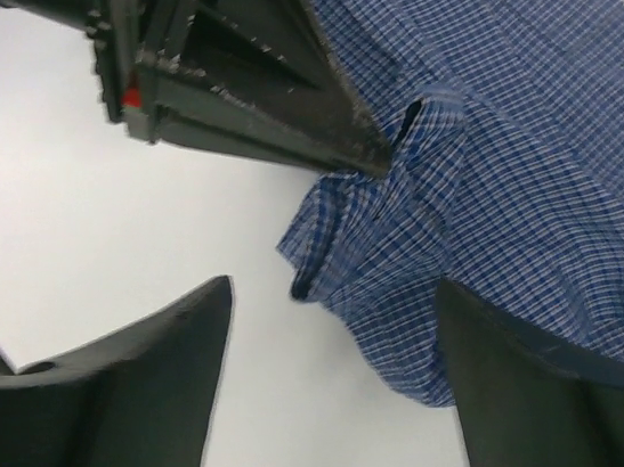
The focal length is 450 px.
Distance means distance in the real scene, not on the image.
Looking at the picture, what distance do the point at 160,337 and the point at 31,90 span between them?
14.18 inches

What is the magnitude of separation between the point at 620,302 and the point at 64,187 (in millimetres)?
405

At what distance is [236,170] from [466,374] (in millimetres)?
262

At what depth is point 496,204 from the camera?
0.292 m

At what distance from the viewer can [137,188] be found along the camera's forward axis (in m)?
0.350

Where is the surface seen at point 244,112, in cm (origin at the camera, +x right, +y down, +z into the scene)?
(-2.1, -3.9, 14.5)

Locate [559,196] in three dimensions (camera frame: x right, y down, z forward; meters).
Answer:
(0.158, -0.024, 0.278)

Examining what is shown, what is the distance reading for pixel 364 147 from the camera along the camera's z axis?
0.557ft

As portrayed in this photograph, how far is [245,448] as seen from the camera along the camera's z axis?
1.052 feet

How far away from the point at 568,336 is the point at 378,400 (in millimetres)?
131

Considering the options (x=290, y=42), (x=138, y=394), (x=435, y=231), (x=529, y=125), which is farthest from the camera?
(x=529, y=125)

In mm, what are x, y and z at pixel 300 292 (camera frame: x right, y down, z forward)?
(-4, 23, 178)

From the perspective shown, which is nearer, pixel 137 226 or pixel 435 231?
pixel 435 231

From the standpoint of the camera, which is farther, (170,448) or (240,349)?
(240,349)

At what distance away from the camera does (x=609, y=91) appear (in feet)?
0.994

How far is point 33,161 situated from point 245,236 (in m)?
0.182

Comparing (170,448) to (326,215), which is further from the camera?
(326,215)

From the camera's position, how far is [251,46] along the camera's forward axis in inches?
5.86

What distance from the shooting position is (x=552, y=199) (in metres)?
0.281

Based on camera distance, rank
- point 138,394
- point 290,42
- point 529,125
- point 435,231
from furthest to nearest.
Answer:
point 529,125 > point 435,231 > point 290,42 > point 138,394

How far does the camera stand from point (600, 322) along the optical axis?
28.2cm

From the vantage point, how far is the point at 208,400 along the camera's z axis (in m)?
0.123
